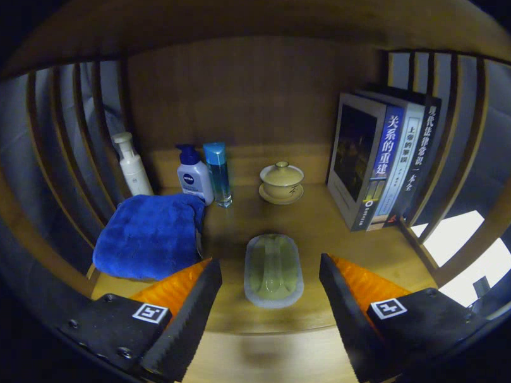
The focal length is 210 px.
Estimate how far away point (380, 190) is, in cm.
28.9
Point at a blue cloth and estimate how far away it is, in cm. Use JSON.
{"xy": [147, 239], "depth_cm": 24.7}
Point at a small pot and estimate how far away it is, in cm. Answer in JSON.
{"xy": [282, 176], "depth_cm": 38.9}
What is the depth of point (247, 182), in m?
0.48
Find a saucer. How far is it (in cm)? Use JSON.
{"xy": [268, 198], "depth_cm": 41.4}
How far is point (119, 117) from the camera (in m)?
0.31
